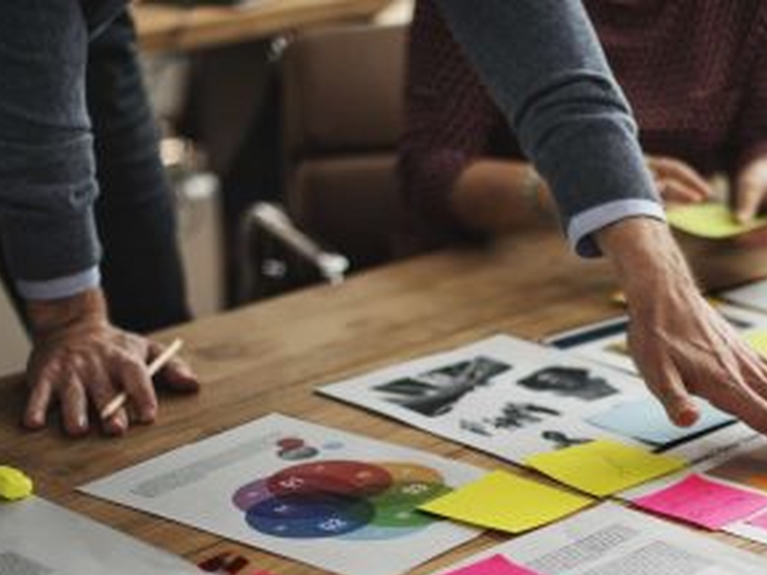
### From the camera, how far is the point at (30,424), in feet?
Somewhere near 6.0 feet.

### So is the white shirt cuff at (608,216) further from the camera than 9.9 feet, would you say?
No

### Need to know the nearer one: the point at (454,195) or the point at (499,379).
The point at (499,379) is closer.

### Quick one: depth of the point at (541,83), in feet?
Its depth is about 6.3 feet.

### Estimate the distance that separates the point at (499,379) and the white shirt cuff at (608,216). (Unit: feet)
Around 0.4 feet, point to point.

